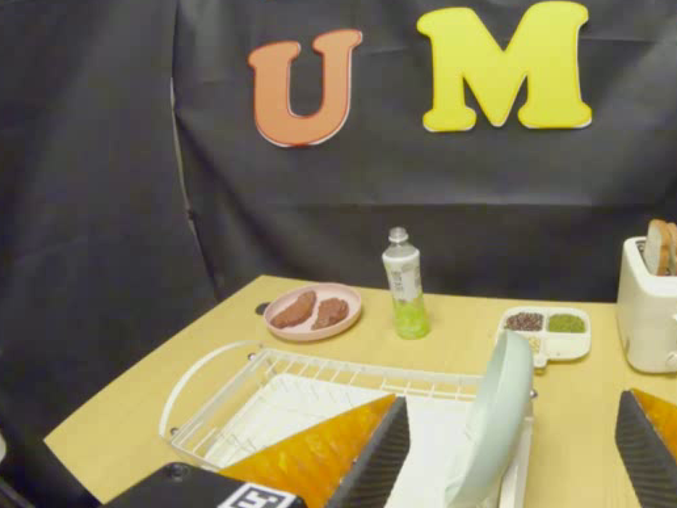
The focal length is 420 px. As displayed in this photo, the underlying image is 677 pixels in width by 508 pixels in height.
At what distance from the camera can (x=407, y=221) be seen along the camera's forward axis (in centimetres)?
92.2

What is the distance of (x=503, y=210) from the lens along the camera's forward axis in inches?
31.83

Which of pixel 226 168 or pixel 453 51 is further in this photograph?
pixel 226 168

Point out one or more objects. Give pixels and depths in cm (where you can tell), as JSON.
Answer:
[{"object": "white wire dish rack", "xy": [246, 382]}, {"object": "white toaster", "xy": [669, 317], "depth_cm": 41.9}, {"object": "pink plate", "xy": [312, 311], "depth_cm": 84.0}, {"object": "green bottle", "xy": [406, 284], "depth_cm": 69.7}, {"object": "pale green plate", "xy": [491, 422]}]

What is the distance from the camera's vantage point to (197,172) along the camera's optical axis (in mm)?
1145

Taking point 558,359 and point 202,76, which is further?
point 202,76

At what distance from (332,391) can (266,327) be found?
0.280m

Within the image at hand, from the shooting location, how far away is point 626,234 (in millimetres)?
700

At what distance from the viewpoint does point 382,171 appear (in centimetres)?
90.7

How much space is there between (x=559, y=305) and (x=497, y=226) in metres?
0.228

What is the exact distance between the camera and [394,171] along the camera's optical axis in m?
0.895

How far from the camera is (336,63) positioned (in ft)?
2.843

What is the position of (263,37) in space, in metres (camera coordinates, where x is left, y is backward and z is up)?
(0.251, -0.927, 0.591)

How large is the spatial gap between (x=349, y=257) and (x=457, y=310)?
1.111ft

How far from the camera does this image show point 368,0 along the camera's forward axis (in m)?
0.780

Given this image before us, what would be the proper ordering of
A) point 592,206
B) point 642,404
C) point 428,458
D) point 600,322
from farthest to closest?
point 592,206 > point 600,322 > point 428,458 > point 642,404

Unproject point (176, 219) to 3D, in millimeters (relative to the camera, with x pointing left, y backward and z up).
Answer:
(482, -1147, 99)

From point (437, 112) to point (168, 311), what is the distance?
3.042 ft
